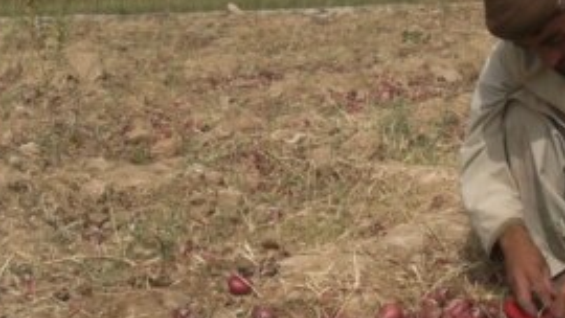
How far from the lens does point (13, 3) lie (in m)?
12.4

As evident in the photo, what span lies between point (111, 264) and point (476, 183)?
4.16 ft

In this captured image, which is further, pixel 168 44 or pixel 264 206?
pixel 168 44

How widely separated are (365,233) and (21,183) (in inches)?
58.6

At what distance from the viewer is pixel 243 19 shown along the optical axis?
10664 mm

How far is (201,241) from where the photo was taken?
3.98 m

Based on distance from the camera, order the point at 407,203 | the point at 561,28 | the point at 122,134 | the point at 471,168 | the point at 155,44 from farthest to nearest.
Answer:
1. the point at 155,44
2. the point at 122,134
3. the point at 407,203
4. the point at 471,168
5. the point at 561,28

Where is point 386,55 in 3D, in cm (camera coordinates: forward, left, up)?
(806, -75, 74)

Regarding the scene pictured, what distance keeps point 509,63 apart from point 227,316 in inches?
43.5

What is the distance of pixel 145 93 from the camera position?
6529 mm

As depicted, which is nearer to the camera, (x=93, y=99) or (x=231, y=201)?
(x=231, y=201)

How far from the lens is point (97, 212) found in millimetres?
4357

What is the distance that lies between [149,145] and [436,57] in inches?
115

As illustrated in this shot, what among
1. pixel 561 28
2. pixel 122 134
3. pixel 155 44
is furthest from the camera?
pixel 155 44

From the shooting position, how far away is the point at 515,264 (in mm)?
3124

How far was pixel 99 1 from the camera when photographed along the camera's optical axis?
13.2 m

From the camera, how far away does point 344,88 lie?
22.2ft

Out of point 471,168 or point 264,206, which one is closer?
point 471,168

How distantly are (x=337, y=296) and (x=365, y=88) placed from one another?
11.4 feet

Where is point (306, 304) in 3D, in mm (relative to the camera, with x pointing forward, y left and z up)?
(3380, -73, -442)

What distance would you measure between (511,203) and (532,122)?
26 centimetres

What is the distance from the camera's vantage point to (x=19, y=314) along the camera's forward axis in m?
3.39

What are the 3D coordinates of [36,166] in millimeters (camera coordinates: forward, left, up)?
(5071, 1084, -37)
